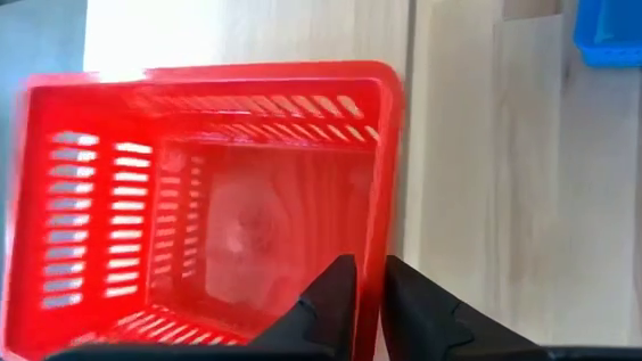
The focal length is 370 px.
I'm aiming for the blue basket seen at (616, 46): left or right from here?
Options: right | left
right
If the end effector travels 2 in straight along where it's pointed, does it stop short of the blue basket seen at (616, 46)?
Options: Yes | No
Yes
